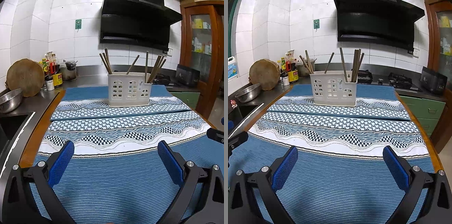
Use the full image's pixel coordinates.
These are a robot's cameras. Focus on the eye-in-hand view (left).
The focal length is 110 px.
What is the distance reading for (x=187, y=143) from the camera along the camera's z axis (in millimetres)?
273

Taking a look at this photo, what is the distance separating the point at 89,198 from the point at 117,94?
382 mm

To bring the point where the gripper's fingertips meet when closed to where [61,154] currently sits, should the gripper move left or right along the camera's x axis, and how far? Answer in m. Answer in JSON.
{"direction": "left", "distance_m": 0.050}

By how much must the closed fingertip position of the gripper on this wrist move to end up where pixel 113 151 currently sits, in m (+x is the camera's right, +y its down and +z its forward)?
(-0.001, 0.070, 0.138)

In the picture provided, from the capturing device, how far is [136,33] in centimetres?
95.4

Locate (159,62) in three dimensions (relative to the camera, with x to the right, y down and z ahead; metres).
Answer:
(0.188, -0.195, 0.359)

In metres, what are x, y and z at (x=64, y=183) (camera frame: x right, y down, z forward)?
(-0.108, 0.158, 0.179)

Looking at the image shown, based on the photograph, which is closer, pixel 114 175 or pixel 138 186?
pixel 138 186

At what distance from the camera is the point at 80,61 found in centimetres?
110.6

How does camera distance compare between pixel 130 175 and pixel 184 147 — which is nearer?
pixel 130 175

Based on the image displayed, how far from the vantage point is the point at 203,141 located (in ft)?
0.872

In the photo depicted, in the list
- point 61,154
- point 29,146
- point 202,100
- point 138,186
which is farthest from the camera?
point 202,100

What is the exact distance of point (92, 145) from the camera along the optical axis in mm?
283

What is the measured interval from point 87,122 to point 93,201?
26.5 centimetres

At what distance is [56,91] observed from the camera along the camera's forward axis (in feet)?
2.404

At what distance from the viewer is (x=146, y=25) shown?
0.898 m

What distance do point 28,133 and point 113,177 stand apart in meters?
0.360

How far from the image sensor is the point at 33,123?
375mm

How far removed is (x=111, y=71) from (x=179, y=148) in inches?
14.33

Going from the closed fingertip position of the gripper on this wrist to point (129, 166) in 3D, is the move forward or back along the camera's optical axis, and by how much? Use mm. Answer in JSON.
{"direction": "forward", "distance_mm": 97}

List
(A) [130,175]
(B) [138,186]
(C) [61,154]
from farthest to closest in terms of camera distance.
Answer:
(A) [130,175] → (B) [138,186] → (C) [61,154]

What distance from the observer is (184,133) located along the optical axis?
0.313 m

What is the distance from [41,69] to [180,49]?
70.38 inches

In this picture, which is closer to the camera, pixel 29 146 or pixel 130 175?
pixel 130 175

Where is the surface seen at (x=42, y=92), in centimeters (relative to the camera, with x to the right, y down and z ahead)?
(-56.8, -15.7, 71.7)

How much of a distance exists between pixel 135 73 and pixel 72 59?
945 millimetres

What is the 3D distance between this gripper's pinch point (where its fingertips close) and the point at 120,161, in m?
0.142
